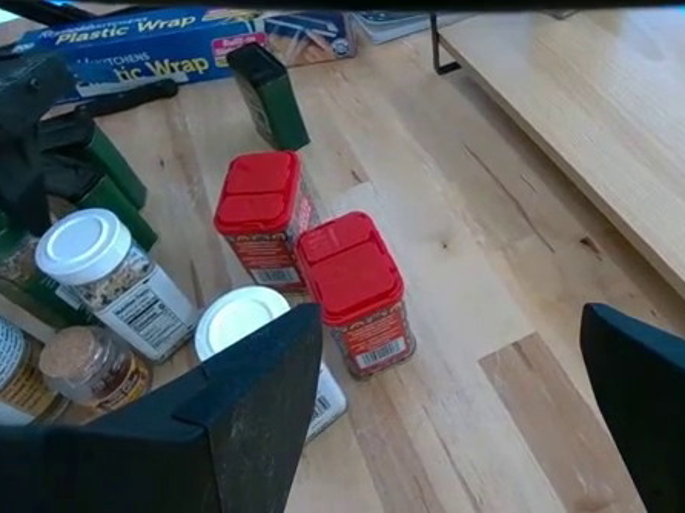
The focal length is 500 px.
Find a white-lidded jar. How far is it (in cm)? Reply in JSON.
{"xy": [88, 252], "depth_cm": 25.9}
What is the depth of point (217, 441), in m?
0.061
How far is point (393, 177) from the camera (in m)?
0.418
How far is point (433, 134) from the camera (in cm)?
44.4
